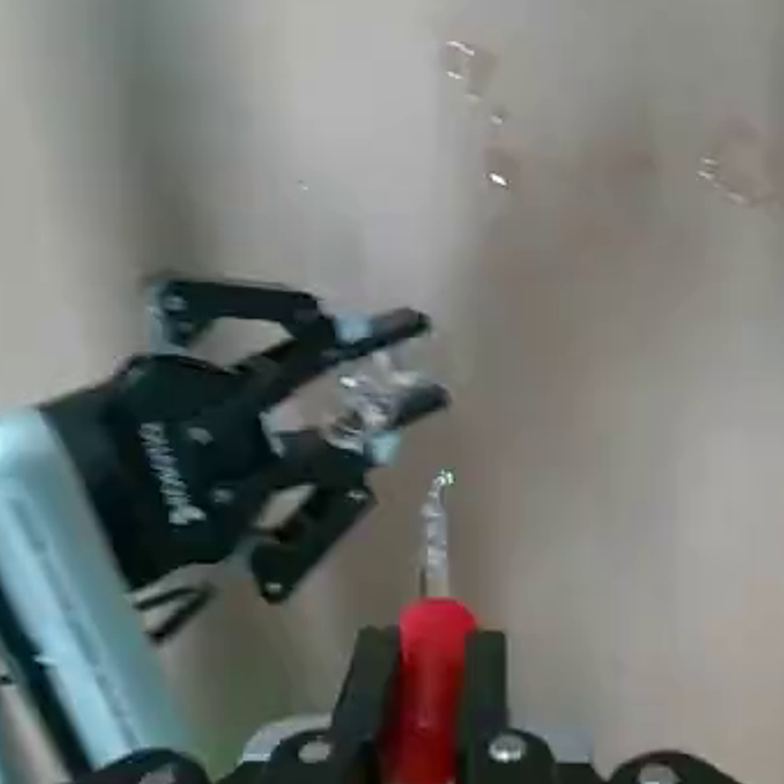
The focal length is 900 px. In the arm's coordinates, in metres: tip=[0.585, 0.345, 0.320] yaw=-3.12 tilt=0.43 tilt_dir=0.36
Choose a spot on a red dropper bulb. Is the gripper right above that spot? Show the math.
Red dropper bulb: pixel (424, 692)
Where the gripper would land: (725, 318)
Offset right in the image ≈ 0.004 m
Offset up in the image ≈ 0.005 m (measured parallel to the ground, though from here the point appears below the landing spot)
Image right, in the arm's axes = (cos(yaw), sin(yaw)) = (cos(-3.12), sin(-3.12)) = (-1.000, -0.022)
Image up, in the arm's axes = (-sin(yaw), cos(yaw)) = (0.022, -1.000)
Move = offset right · image right + offset up · image up = 0.004 · (-1.000, -0.022) + 0.005 · (0.022, -1.000) = (-0.004, -0.005) m
New position = tip + move = (0.585, 0.345) + (-0.004, -0.005) = (0.581, 0.340) m
Distance to move = √((-0.004)² + (-0.005)²) = 0.006 m
Lined up (within 0.02 m)? 0.006 < 0.02, so yes
